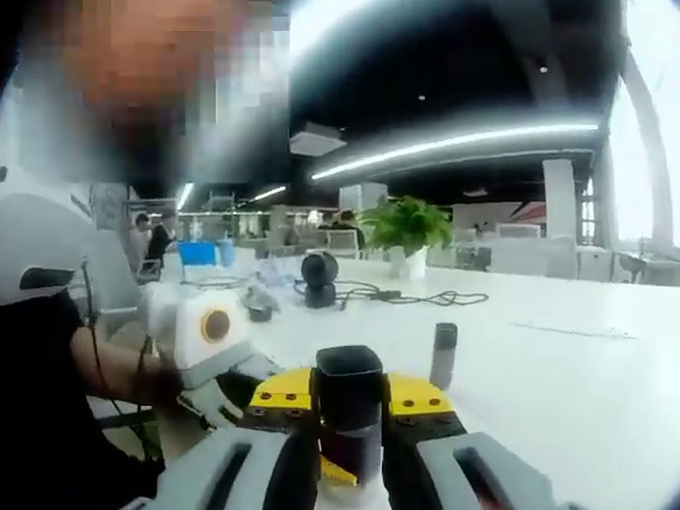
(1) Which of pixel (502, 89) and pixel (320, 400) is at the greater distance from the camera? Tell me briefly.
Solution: Looking at pixel (502, 89) and pixel (320, 400), the one further back is pixel (502, 89).
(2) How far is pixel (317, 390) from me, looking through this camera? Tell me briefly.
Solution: Pixel (317, 390) lies at roughly 9.6 cm from the camera.
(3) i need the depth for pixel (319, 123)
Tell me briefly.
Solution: In camera coordinates, pixel (319, 123) has a depth of 346.7 cm.
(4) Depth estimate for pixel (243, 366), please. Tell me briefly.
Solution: Pixel (243, 366) is at a depth of 19.1 cm.
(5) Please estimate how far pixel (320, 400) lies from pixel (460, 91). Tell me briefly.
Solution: The straight-line distance between pixel (320, 400) and pixel (460, 91) is 331.5 cm.
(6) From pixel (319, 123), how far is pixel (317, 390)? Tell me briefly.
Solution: The distance from pixel (319, 123) to pixel (317, 390) is 395.0 cm.
